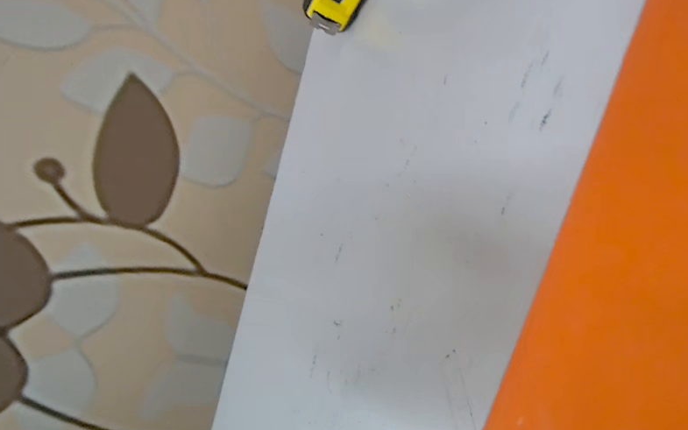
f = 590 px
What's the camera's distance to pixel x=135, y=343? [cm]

58.2 cm

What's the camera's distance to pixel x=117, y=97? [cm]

58.1 cm

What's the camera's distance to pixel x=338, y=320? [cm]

37.7 cm

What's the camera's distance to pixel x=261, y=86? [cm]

62.7 cm

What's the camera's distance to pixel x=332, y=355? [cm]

37.1 cm

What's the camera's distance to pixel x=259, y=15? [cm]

62.7 cm

